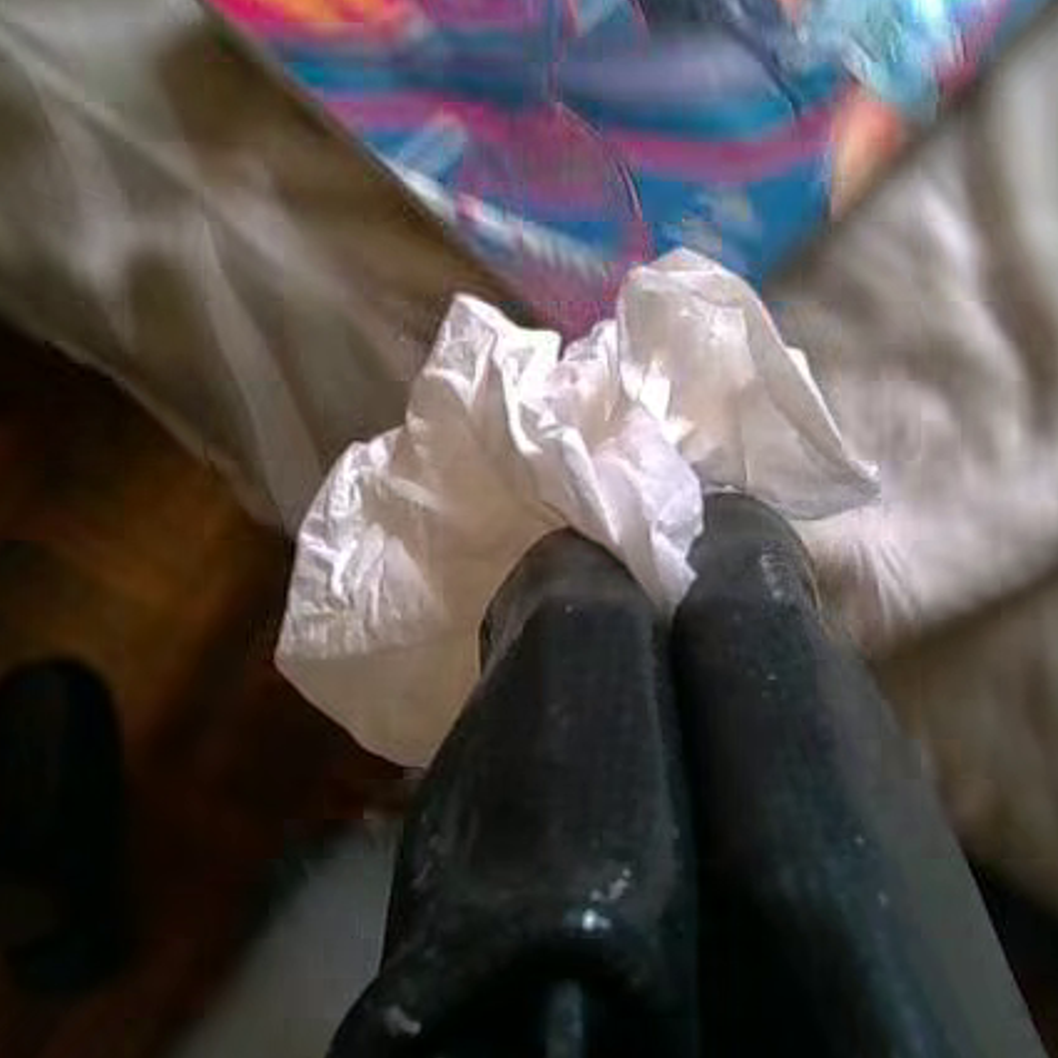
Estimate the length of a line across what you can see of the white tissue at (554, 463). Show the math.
Actual size ≈ 6.3 cm
Edge pixels: (285, 622), (777, 333)
Size in pixels = √((777 − 285)² + (622 − 333)²) = 571 px
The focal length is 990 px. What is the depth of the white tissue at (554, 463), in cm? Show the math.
Depth = focal length × actual size ÷ size in pixels = 990 × 6.3 ÷ 571 = 10.9 cm
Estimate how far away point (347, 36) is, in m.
0.20
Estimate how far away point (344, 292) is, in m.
0.22
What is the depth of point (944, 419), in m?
0.21
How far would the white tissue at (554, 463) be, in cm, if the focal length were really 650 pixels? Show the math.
Depth = focal length × actual size ÷ size in pixels = 650 × 6.3 ÷ 571 = 7.2 cm
